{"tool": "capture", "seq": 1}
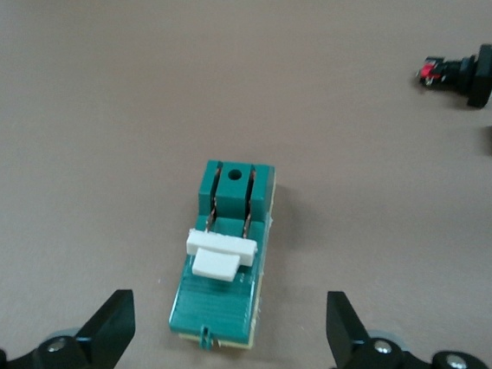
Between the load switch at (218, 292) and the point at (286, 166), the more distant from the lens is the point at (286, 166).
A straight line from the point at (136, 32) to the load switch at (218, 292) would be 36.4 cm long.
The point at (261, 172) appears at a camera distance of 21.0 cm.
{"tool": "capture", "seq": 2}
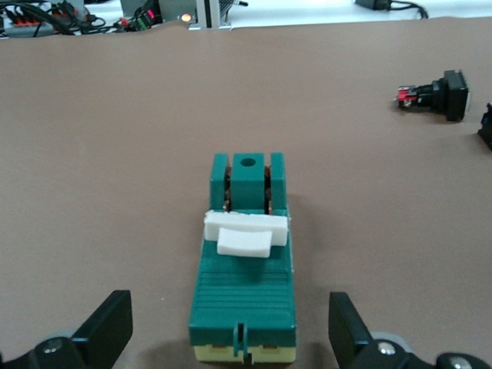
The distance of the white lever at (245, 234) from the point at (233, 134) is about 18.0 cm.
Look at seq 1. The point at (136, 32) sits 41.9 cm from the camera.
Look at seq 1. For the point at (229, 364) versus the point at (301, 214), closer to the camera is the point at (229, 364).
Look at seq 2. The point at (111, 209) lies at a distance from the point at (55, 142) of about 13.3 cm.
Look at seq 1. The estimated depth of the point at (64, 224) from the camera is 25.5 cm.
